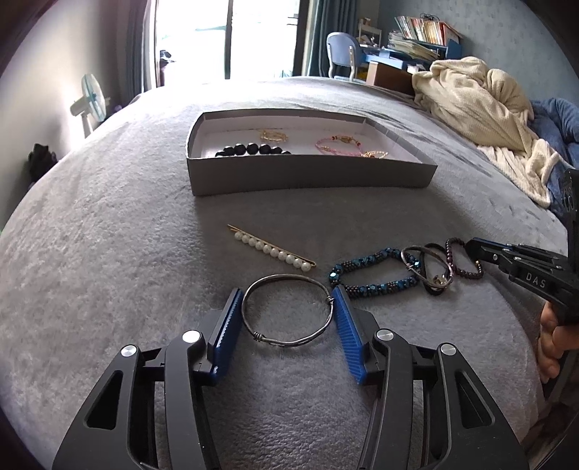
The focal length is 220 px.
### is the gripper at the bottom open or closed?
it's open, with its two fingers spread apart.

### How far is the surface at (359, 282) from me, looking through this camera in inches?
About 5.3 inches

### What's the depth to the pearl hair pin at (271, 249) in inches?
About 5.6 inches

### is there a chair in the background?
yes, there's a blue chair near the desk.

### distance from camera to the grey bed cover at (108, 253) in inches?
About 4.9 inches

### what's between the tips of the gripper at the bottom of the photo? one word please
bangle

